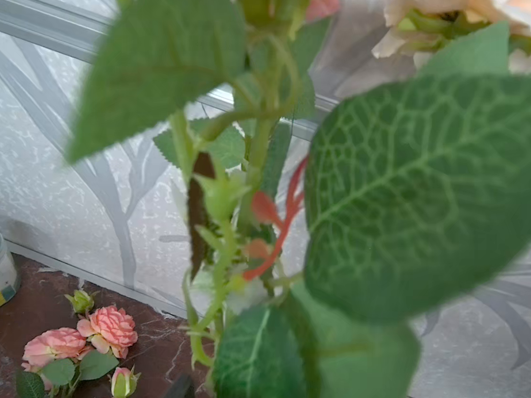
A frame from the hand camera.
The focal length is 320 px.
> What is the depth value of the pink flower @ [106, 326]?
43.0 centimeters
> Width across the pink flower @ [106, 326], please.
6.5 centimeters
